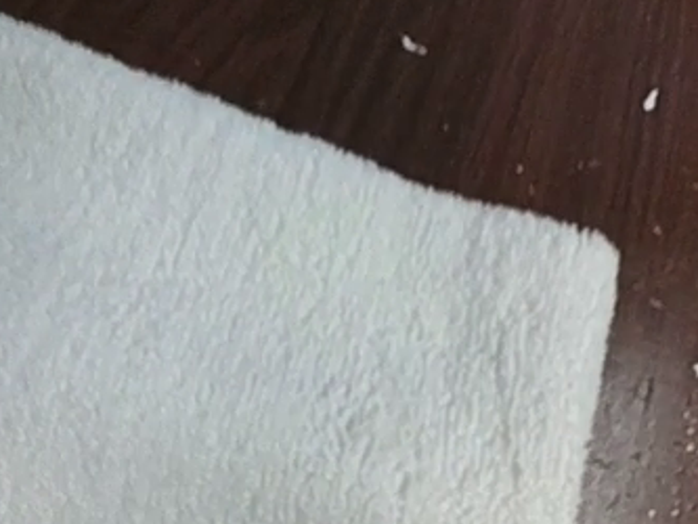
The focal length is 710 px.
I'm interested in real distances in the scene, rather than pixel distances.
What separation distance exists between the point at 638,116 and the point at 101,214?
0.14m

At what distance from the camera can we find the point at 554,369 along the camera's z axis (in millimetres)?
132

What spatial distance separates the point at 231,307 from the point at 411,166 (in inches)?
2.09

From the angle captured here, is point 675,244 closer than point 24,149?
No

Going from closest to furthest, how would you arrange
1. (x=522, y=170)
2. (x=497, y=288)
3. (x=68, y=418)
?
(x=68, y=418) → (x=497, y=288) → (x=522, y=170)

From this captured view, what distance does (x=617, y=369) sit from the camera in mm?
143

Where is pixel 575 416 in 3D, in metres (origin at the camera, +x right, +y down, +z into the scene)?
(0.045, 0.031, 0.133)

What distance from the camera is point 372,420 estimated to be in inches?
4.80

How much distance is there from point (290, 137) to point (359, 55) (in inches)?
1.22

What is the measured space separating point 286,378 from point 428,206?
4.6 cm

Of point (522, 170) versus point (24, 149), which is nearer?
point (24, 149)

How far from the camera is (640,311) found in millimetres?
151

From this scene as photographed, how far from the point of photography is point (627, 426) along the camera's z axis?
0.14 m

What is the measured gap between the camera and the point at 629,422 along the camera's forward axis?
0.14 m

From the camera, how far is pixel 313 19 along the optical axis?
0.16m

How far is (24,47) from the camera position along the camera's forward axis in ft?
0.43

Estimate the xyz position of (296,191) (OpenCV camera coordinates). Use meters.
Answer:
(-0.010, -0.013, 0.136)

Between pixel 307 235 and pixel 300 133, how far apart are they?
29 mm

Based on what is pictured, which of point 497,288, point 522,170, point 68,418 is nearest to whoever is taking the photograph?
point 68,418

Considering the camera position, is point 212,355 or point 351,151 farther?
point 351,151

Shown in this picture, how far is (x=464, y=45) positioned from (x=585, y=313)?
0.07 meters

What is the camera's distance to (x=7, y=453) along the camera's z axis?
0.10 meters

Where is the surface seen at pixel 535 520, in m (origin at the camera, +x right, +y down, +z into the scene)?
(0.033, 0.048, 0.121)
